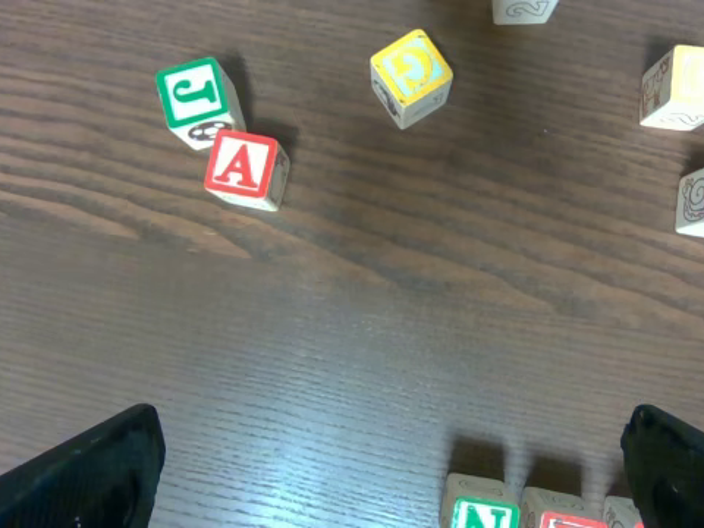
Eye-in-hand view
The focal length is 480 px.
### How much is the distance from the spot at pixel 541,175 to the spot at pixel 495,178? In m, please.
It's about 0.025 m.

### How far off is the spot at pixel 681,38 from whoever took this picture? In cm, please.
Roughly 24.6 cm from the viewpoint.

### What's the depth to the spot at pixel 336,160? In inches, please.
Close to 10.1 in.

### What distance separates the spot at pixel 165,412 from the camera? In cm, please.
The camera is 25.3 cm from the spot at pixel 165,412.

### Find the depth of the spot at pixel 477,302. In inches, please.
9.6 in from the camera.

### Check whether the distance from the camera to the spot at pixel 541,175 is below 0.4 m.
Yes

